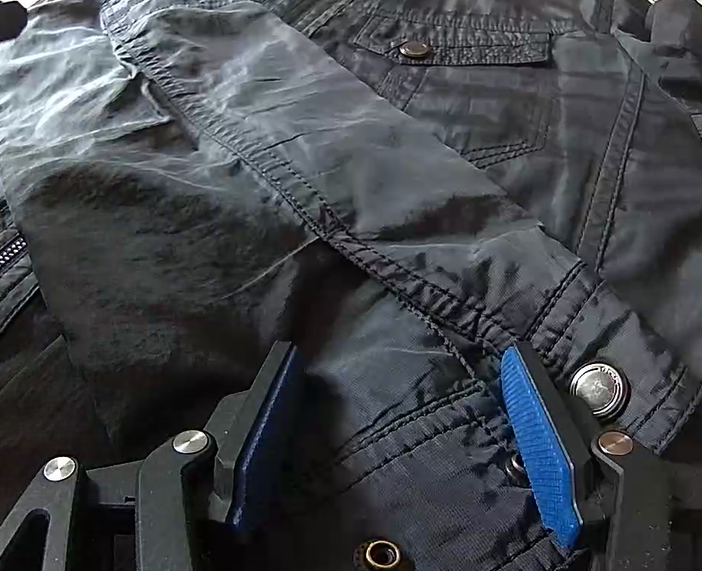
The distance from the camera to pixel (451, 270) is 12.6cm.
The distance from the camera to pixel (305, 539) is 9.1cm.
The distance from the camera to pixel (104, 279) is 11.6cm.
